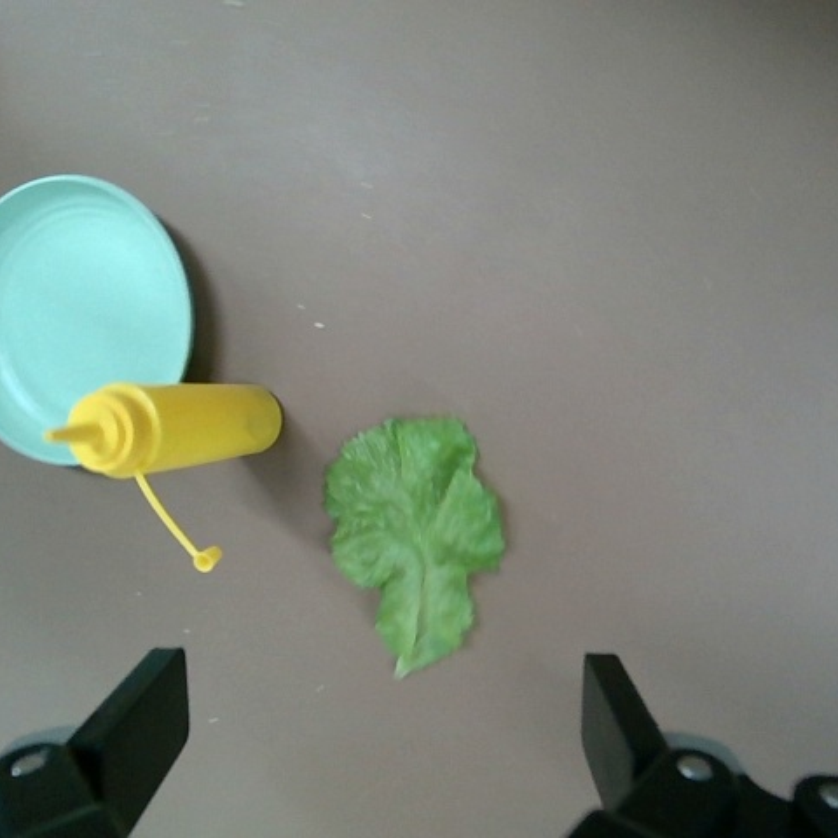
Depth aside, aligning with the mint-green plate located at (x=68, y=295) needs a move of two hundred fifty-one millimetres to the left and one hundred thirteen millimetres up.
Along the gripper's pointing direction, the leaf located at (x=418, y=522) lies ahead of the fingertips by two hundred sixty-three millimetres.
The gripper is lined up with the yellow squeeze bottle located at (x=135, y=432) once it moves one hundred twenty-nine millimetres to the left and thirty-seven millimetres up.
